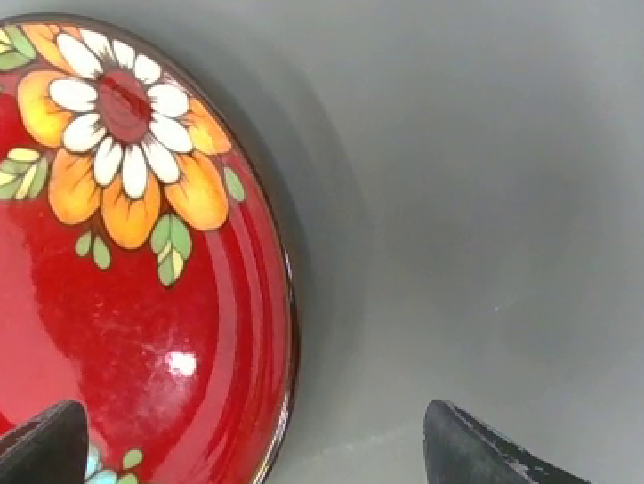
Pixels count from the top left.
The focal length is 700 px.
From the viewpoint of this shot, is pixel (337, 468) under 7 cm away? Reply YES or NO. NO.
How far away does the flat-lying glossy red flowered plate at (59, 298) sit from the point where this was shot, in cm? 20.3 cm or so.
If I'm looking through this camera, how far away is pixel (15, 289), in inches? That's 8.2 in.
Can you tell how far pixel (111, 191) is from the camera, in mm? Close to 193 mm.
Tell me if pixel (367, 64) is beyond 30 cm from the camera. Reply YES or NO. NO.
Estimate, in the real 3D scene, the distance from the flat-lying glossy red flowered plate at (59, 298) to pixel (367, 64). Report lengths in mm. ~110 mm
